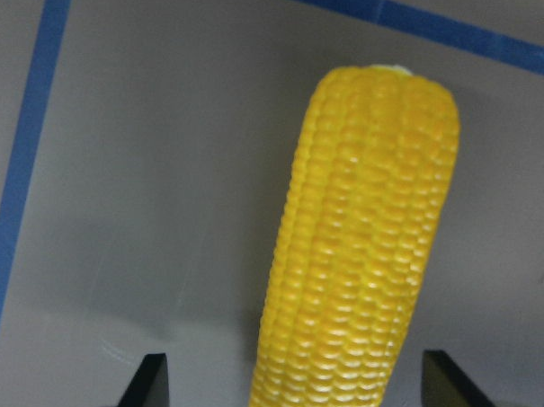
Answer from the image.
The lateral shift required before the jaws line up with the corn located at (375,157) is 20mm to the right.
